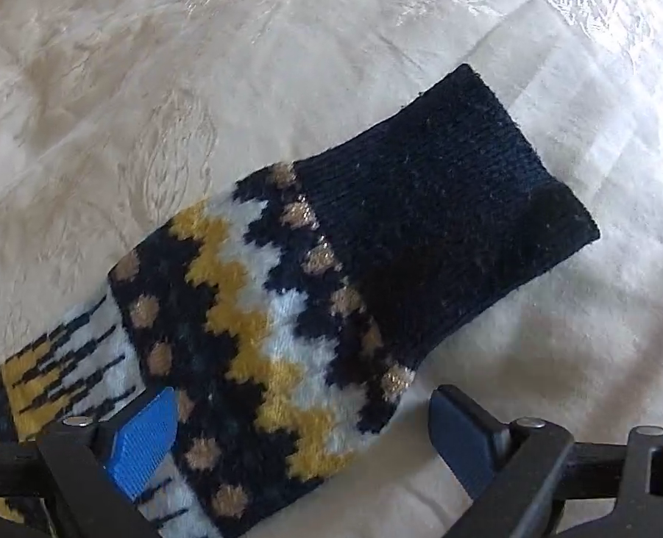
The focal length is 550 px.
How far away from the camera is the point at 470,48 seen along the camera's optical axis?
0.176m

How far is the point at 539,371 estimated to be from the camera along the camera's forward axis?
132 mm

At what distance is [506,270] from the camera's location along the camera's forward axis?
0.133 metres

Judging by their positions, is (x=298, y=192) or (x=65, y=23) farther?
(x=65, y=23)

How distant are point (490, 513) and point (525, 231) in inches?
3.31

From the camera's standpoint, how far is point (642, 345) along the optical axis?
122 mm

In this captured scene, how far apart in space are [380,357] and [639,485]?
0.291 feet

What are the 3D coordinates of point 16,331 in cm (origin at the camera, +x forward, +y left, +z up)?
(24.9, 16.2, -3.2)

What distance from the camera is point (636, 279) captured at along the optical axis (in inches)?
5.08

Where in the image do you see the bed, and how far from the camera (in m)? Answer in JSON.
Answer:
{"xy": [149, 31], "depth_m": 0.306}

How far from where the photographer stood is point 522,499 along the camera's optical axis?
6.9cm

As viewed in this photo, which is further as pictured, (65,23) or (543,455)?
(65,23)

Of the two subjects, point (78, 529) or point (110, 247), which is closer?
point (78, 529)

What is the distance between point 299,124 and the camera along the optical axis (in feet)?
0.608

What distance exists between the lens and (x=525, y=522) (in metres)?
0.064

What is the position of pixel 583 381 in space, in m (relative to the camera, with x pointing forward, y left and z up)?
(0.126, -0.063, -0.028)

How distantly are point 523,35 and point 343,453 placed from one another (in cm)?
14.9

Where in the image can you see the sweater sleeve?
[299,330]

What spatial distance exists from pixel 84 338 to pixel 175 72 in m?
0.128
